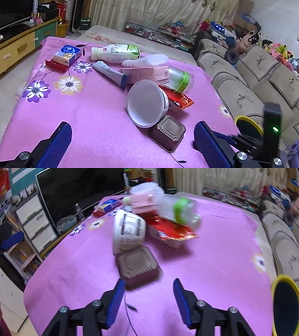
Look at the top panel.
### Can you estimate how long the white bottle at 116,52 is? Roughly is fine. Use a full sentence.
The actual length of the white bottle at 116,52 is close to 15 cm.

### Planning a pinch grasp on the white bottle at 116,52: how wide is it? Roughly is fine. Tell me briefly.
The white bottle at 116,52 is approximately 6 cm in width.

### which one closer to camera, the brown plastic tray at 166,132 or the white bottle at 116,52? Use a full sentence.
The nearer to the camera, of the brown plastic tray at 166,132 and the white bottle at 116,52, is the brown plastic tray.

